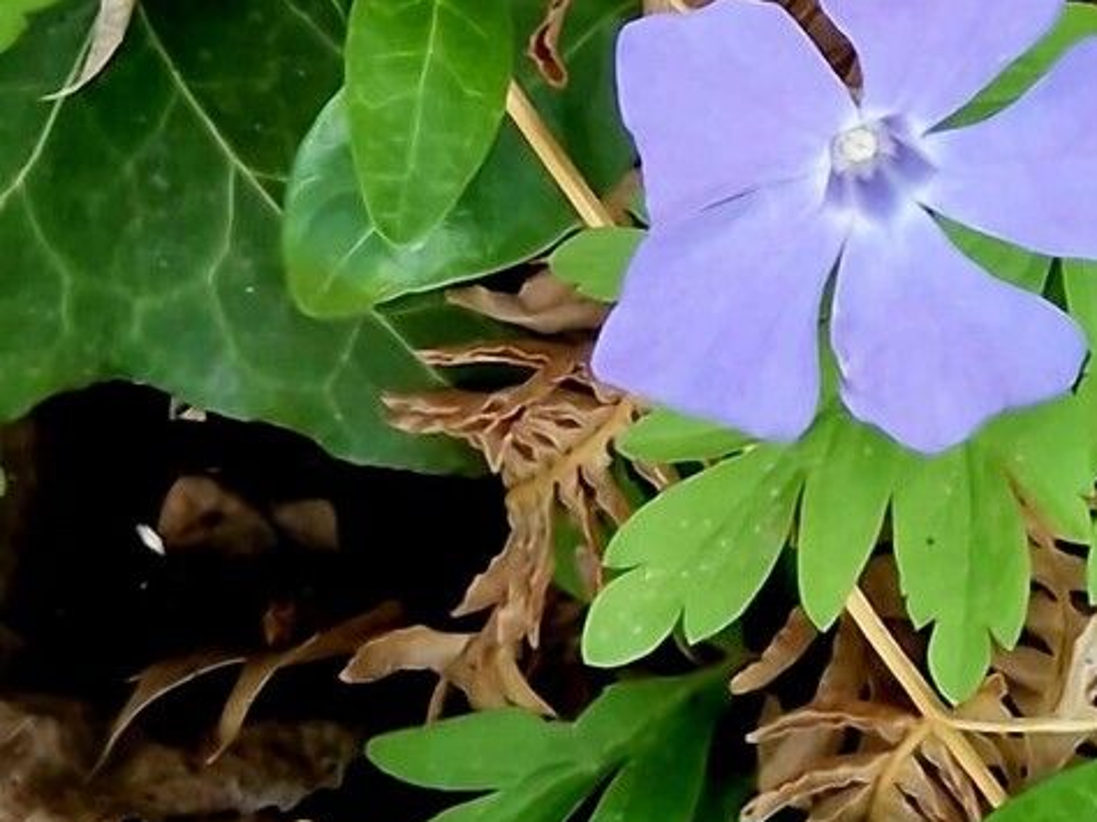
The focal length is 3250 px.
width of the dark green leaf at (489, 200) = 1.6 centimetres
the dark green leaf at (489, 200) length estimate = 2.6 centimetres
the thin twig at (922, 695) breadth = 0.2 centimetres
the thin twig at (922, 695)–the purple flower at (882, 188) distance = 5.3 centimetres
